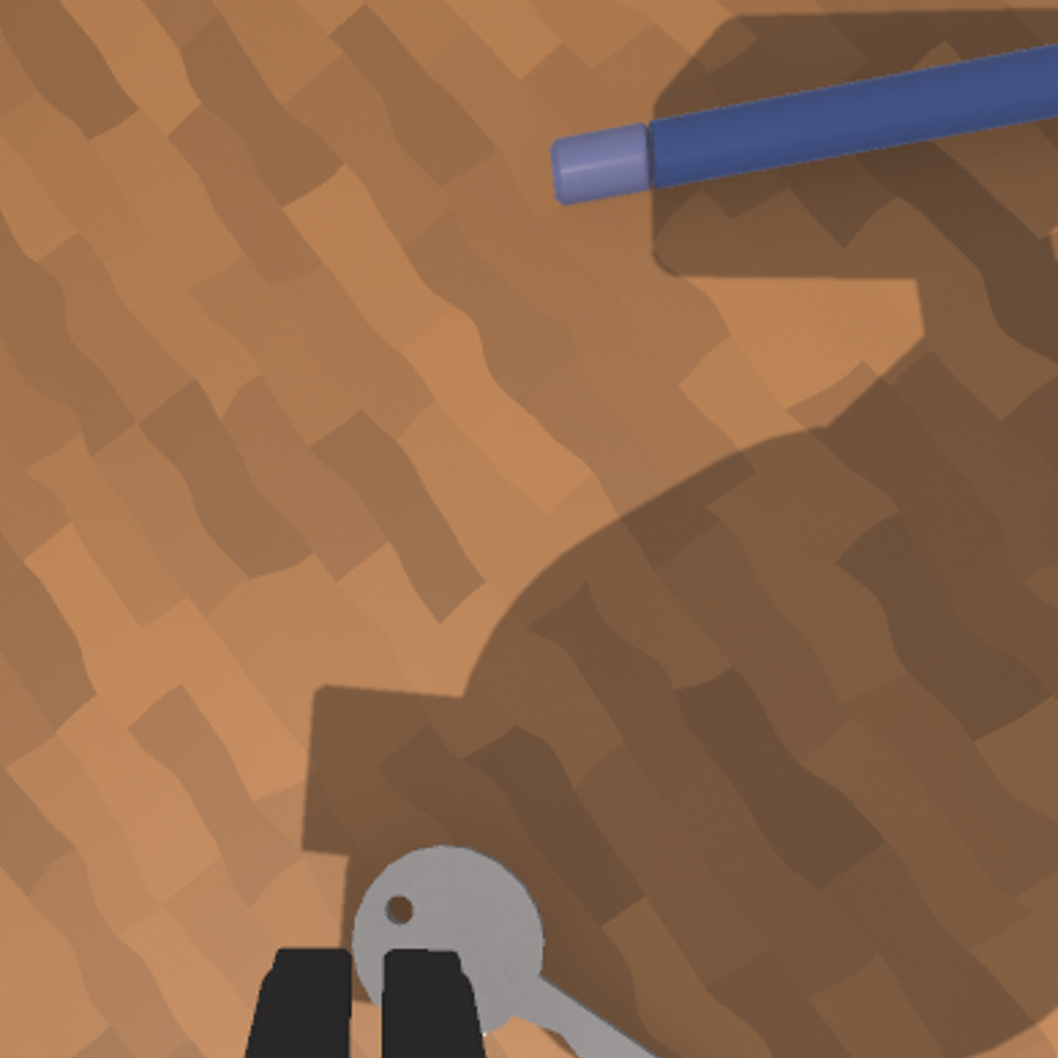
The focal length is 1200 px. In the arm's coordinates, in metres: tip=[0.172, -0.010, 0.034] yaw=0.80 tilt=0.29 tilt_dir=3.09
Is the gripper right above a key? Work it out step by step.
Key: pixel (511, 977)
Going straight down, the gripper lands at: (399, 999)
Gap right in the image ≈ 0.016 m
Gap up in the image ≈ 0.004 m
Image right, in the arm's axes = (cos(yaw), sin(yaw)) = (cos(0.80), sin(0.80)) = (0.697, 0.717)
Image up, in the arm's axes = (-sin(yaw), cos(yaw)) = (-0.717, 0.697)
Move = gap right · image right + gap up · image up = 0.016 · (0.697, 0.717) + 0.004 · (-0.717, 0.697) = (0.008, 0.014) m
New position = tip + move = (0.172, -0.010) + (0.008, 0.014) = (0.180, 0.004) m
Distance to move = √(0.008² + 0.014²) = 0.016 m
Lined up (within 0.02 m)? 0.016 < 0.02, so yes
